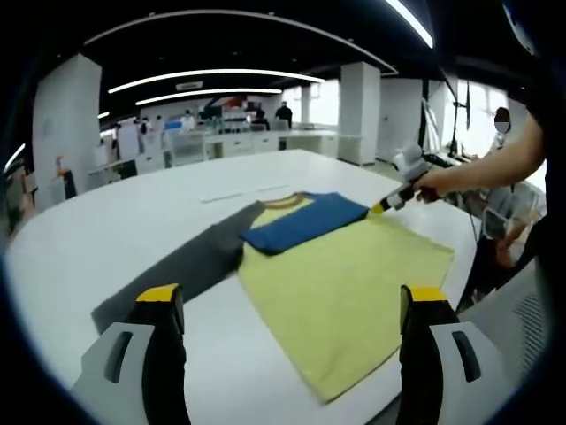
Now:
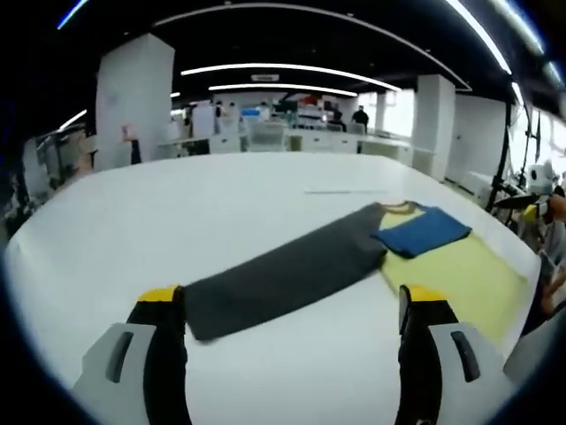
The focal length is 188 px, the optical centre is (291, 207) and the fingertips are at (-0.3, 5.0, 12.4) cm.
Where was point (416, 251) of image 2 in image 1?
[285, 246]
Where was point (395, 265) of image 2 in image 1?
[257, 264]
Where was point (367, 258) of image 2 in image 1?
[224, 262]
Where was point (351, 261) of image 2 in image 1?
[211, 266]
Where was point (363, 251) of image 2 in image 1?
[222, 254]
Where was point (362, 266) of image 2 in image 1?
[220, 269]
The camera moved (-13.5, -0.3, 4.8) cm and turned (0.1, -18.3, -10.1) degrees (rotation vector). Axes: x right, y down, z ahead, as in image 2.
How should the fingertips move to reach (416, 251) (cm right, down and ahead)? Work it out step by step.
In image 1: (285, 246)
Lens distortion: too large to triangulate
Estimated depth: about 27.0 cm
Right of the camera: about 22.1 cm
Down from the camera: about 7.7 cm
From the fingertips = (right, down, depth) - fingertips = (22.1, 7.7, 27.0) - (-0.3, 5.0, 12.4) = (22.4, 2.7, 14.6) cm
Is that point where the fingertips would close? no
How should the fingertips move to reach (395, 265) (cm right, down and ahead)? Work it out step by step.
In image 1: (257, 264)
Lens distortion: too large to triangulate
Estimated depth: about 25.2 cm
Right of the camera: about 16.4 cm
Down from the camera: about 9.0 cm
From the fingertips = (right, down, depth) - fingertips = (16.4, 9.0, 25.2) - (-0.3, 5.0, 12.4) = (16.7, 4.0, 12.8) cm
Is that point where the fingertips would close? no
